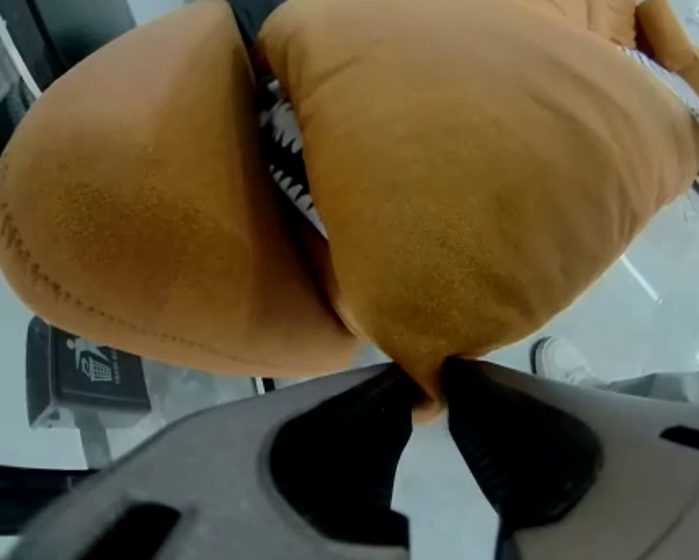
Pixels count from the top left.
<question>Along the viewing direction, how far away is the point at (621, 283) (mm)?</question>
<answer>422 mm</answer>
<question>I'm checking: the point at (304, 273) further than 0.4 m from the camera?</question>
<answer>no</answer>
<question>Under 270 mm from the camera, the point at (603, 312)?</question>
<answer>no</answer>
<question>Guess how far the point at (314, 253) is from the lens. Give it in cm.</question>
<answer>20.9 cm</answer>
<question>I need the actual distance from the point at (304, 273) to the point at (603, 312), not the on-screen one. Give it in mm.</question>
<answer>699 mm</answer>
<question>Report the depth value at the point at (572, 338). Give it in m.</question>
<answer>0.423 m</answer>
